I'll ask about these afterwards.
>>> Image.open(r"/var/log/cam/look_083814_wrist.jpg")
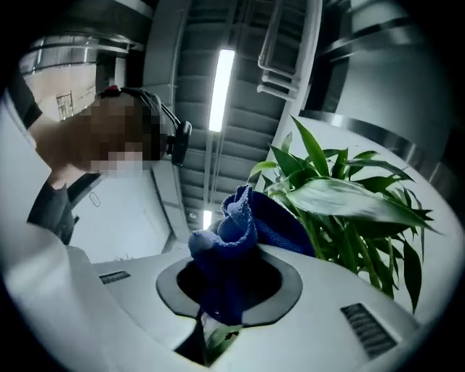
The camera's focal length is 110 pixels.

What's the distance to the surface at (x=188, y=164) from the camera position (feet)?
9.0
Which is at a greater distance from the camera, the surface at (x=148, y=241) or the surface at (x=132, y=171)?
surface at (x=148, y=241)
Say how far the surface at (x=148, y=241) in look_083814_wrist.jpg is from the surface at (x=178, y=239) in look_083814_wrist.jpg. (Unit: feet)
6.5
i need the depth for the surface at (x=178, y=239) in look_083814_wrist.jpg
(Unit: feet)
15.5
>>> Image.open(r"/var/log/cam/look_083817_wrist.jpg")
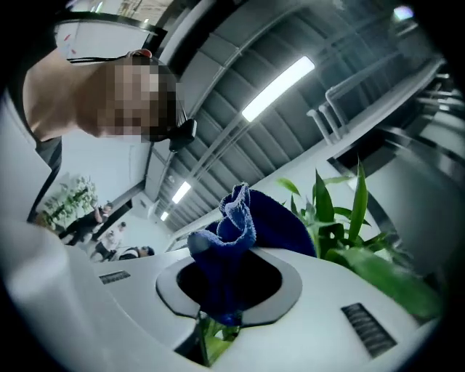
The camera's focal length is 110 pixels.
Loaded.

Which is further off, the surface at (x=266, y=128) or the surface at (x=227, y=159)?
surface at (x=227, y=159)
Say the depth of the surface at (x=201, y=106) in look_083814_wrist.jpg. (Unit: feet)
6.1
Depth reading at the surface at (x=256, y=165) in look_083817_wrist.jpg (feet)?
8.0
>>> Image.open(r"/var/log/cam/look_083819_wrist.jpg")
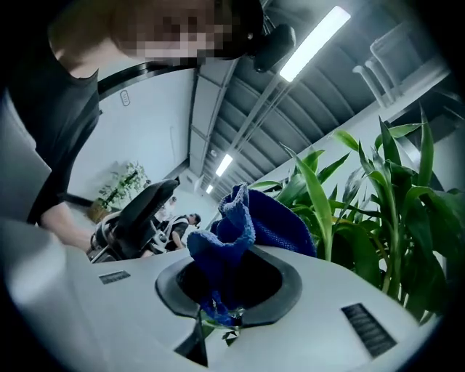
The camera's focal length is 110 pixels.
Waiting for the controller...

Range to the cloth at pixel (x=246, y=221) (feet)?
0.3
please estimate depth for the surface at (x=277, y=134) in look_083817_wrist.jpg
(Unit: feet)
6.4
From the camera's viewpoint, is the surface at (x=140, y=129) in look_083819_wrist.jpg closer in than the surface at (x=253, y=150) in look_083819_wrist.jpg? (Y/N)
Y
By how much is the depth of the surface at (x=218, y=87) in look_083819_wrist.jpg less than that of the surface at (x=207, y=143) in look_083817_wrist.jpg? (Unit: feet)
2.9
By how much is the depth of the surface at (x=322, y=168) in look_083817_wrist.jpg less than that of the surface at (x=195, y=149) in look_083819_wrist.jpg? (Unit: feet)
8.4
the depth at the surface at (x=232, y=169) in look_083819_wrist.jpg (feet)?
13.6
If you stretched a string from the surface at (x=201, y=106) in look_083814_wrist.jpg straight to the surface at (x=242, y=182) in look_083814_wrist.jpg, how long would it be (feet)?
6.6
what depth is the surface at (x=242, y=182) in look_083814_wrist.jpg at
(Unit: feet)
9.6
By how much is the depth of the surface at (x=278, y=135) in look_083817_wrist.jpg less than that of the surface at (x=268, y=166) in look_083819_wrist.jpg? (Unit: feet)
3.6
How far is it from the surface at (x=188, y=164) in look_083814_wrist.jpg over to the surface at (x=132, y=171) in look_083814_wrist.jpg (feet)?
4.7
